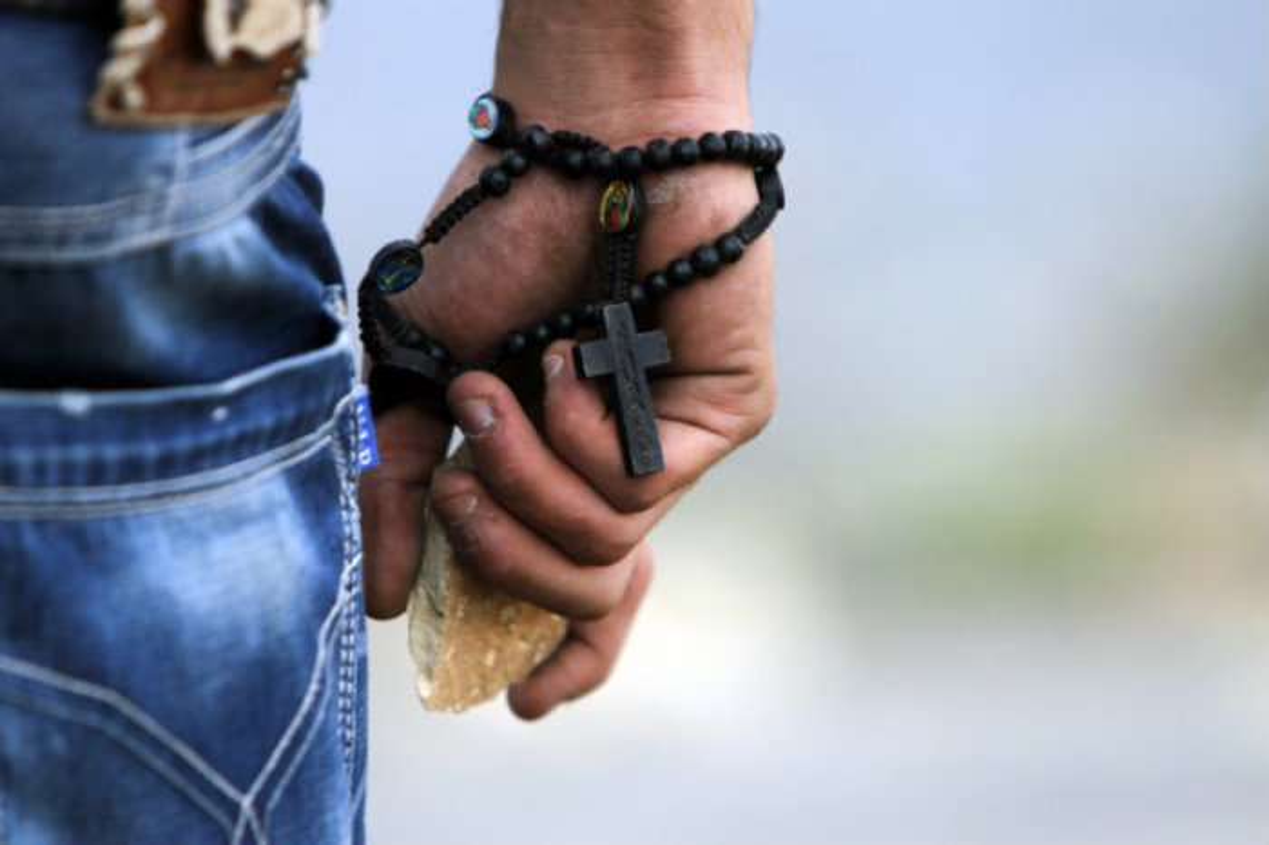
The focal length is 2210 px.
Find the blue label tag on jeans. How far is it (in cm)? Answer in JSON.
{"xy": [365, 432], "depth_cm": 53.8}
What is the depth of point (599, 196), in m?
0.588
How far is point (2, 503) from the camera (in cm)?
43.4
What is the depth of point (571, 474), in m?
0.577
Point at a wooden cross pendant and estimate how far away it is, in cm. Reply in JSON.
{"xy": [628, 383], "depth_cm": 56.9}
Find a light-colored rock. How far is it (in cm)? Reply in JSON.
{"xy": [470, 628], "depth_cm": 64.5}
